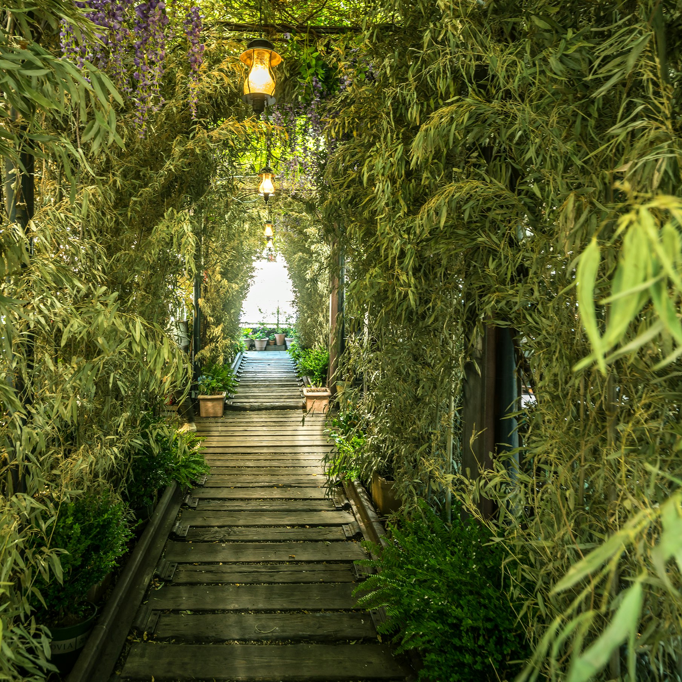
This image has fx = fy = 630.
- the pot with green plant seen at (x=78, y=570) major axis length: 69 centimetres
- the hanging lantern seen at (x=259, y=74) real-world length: 35 centimetres
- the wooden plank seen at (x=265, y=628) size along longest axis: 93 centimetres
